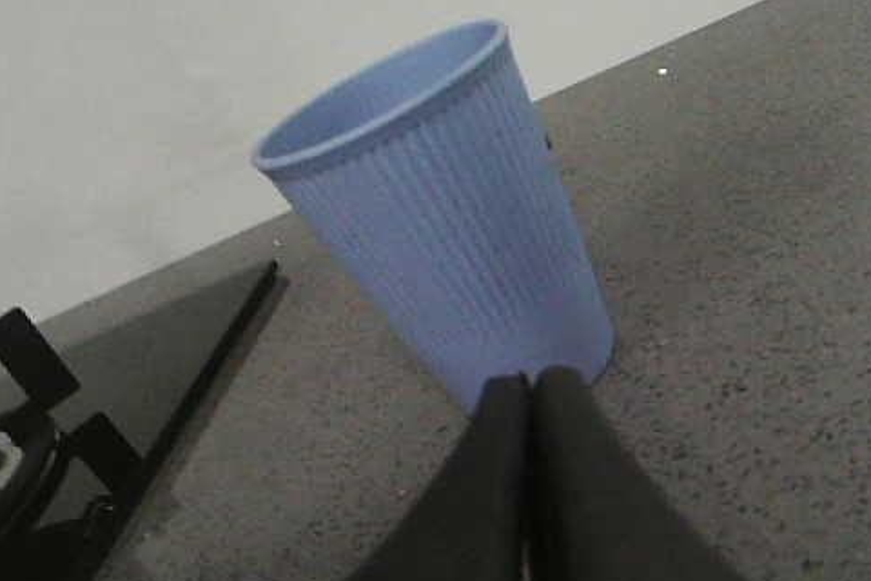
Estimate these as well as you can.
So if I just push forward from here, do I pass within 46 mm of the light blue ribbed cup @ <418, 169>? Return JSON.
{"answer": true}
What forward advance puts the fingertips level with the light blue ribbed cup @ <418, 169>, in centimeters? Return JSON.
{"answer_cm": 11.9}
